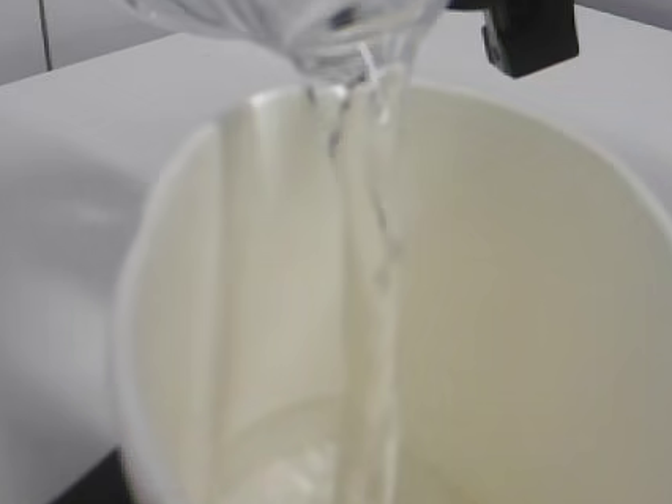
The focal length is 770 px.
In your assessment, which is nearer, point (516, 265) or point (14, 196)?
point (516, 265)

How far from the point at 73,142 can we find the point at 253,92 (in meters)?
0.100

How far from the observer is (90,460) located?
0.683ft

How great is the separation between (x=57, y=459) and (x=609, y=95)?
36.8 cm

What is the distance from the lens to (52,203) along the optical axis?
30.4 centimetres

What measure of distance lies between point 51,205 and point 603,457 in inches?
9.81

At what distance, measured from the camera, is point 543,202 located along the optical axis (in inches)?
4.73

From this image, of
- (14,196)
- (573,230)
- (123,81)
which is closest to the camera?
(573,230)

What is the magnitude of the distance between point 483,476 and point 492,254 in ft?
0.161

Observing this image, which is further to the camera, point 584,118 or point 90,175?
point 584,118

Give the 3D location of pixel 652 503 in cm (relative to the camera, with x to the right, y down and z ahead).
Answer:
(3.5, 2.8, 8.7)

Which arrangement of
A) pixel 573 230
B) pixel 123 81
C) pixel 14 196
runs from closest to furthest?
pixel 573 230 → pixel 14 196 → pixel 123 81

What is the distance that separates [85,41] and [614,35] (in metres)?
0.357

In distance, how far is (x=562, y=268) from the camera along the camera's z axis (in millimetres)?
120

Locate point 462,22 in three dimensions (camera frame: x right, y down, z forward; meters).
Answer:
(0.088, -0.158, 0.530)

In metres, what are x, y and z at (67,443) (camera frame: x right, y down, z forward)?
(-0.072, 0.051, 0.212)

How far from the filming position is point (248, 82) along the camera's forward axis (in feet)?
1.359

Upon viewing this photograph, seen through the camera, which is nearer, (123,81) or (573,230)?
(573,230)

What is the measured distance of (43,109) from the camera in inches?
14.40

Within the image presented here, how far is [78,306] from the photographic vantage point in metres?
0.258

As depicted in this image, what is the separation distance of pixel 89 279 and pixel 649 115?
12.64 inches

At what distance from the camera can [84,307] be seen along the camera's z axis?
0.843 ft

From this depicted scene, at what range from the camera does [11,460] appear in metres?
0.206
